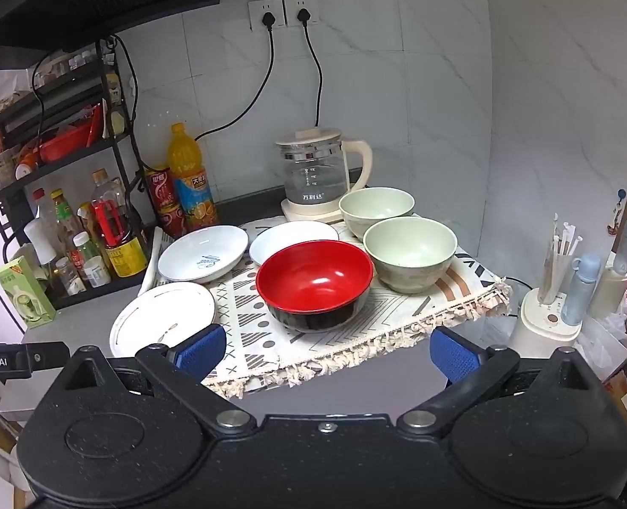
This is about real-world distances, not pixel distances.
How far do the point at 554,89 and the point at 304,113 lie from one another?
0.749 m

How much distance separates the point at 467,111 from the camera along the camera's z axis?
0.884m

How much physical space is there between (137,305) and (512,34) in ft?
4.097

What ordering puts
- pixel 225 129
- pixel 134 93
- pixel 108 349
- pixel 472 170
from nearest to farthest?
pixel 108 349 → pixel 134 93 → pixel 225 129 → pixel 472 170

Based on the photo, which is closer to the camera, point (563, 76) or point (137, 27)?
point (137, 27)

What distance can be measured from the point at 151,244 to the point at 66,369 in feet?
2.025

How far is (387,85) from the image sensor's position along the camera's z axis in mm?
765

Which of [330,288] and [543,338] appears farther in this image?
[543,338]

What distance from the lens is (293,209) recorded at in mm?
703

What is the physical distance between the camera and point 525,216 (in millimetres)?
940

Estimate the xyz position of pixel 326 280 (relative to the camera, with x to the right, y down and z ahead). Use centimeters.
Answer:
(2.0, 4.0, 48.9)

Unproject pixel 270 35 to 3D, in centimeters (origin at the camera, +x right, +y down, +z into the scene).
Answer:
(-10.5, -51.0, 60.4)

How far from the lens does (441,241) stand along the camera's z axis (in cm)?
48.7

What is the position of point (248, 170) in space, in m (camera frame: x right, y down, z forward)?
(-0.167, -0.212, 0.773)

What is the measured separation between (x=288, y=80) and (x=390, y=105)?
30.0 cm

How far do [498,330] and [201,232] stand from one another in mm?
975

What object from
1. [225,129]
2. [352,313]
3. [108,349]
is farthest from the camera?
[225,129]

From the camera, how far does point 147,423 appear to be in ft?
0.164

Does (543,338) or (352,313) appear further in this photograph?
(543,338)

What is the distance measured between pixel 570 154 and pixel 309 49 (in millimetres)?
797

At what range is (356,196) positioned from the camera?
64.7 cm

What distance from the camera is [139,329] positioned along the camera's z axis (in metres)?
0.463

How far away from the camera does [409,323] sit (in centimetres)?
43.8
